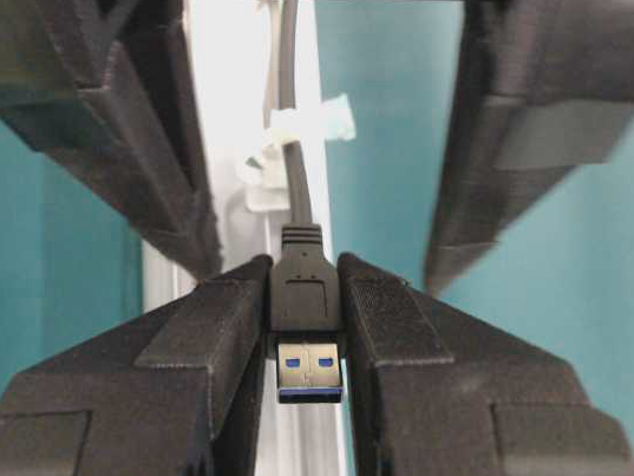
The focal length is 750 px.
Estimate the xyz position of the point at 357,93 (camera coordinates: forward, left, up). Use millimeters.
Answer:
(282, -15, 54)

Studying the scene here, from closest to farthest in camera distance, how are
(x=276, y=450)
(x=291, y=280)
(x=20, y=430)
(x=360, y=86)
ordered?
1. (x=20, y=430)
2. (x=291, y=280)
3. (x=276, y=450)
4. (x=360, y=86)

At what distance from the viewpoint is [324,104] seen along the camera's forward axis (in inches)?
11.02

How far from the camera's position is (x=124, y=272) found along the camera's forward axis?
273 mm

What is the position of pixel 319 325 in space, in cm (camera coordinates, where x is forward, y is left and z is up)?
(13.6, 0.0, -1.6)

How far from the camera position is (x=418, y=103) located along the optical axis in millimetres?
280

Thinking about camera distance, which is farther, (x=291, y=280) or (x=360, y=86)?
(x=360, y=86)

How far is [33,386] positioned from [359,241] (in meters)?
0.196

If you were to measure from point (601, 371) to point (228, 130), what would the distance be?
15.4 centimetres

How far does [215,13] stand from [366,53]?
0.192 ft

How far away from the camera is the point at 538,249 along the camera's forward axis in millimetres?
266

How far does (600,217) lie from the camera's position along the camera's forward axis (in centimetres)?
26.8

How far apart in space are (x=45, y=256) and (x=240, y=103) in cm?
9.1

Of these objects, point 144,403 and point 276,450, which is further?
point 276,450

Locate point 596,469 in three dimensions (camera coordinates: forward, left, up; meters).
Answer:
(0.066, -0.025, -0.020)

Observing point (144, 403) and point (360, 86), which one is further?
point (360, 86)

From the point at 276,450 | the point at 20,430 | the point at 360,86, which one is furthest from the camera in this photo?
the point at 360,86

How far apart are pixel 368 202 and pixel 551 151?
0.173 metres

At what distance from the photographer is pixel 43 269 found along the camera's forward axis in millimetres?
275

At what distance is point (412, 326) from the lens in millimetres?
96

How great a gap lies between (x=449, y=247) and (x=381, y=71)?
0.172 metres

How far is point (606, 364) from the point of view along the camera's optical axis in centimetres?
25.6

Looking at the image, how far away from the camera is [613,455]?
2.64 inches
